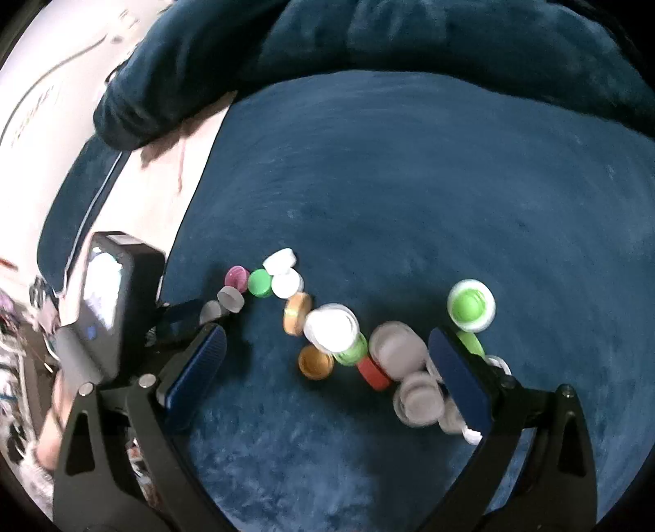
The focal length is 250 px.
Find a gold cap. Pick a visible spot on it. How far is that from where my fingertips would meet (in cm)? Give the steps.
Where the fingertips would meet: at (328, 337), depth: about 12.9 cm
Gold cap: at (315, 362), depth: about 20.3 cm
Forward = object depth - fingertip depth = 20.3 - 12.9 = 7.4 cm
Right of the fingertips: about -1.0 cm
Down from the fingertips: about 4.4 cm
Distance = sqrt(forward^2 + right^2 + down^2) = sqrt(7.4^2 + (-1.0)^2 + 4.4^2) = 8.7 cm
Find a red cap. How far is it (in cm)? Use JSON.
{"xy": [373, 373], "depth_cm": 18.2}
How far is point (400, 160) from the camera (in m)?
0.245
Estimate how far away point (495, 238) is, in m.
0.191
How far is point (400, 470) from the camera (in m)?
0.152
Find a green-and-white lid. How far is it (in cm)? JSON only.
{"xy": [471, 305], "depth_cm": 17.8}
